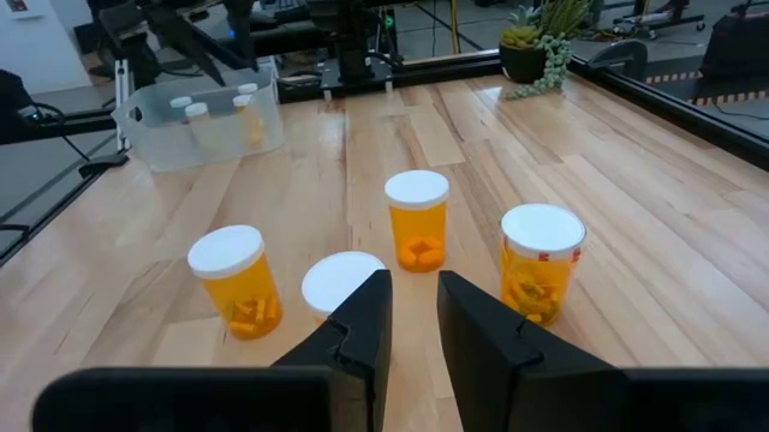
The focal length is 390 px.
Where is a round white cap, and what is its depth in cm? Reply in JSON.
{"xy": [343, 270], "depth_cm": 20.7}
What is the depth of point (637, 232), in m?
0.315
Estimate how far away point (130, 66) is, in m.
0.620
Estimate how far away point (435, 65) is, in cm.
73.5
